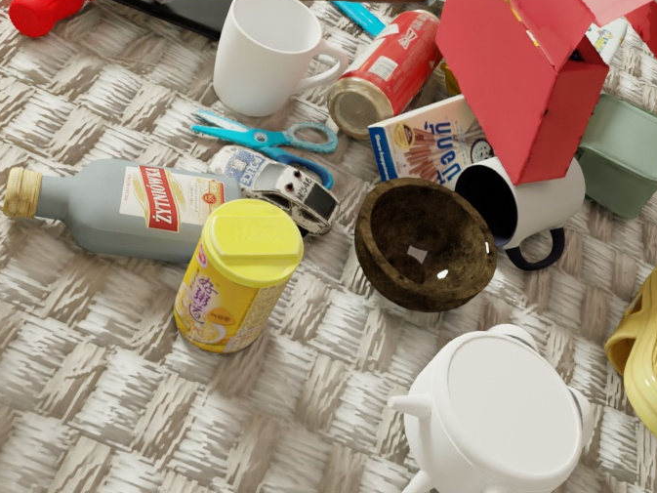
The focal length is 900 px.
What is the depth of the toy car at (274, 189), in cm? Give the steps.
Opposite edges: (216, 152), (330, 229)
Physical size: about 11.2 cm
Apparent size = sqrt((330 - 216)^2 + (229 - 152)^2) = 138 px
Depth = focal length * physical size / apparent size = 900 * 11.2 / 138 = 73.0 cm
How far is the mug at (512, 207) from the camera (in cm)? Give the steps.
Opposite edges: (454, 189), (585, 189)
Physical size: about 12.1 cm
Apparent size = 585 - 454 = 131 px
Depth = focal length * physical size / apparent size = 900 * 12.1 / 131 = 83.1 cm
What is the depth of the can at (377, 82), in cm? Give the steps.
Opposite edges: (436, 16), (340, 131)
Physical size: about 14.7 cm
Apparent size = sqrt((436 - 340)^2 + (131 - 16)^2) = 150 px
Depth = focal length * physical size / apparent size = 900 * 14.7 / 150 = 88.2 cm
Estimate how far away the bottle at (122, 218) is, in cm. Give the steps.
Opposite edges: (10, 170), (223, 203)
Physical size: about 15.8 cm
Apparent size = sqrt((223 - 10)^2 + (203 - 170)^2) = 216 px
Depth = focal length * physical size / apparent size = 900 * 15.8 / 216 = 65.8 cm
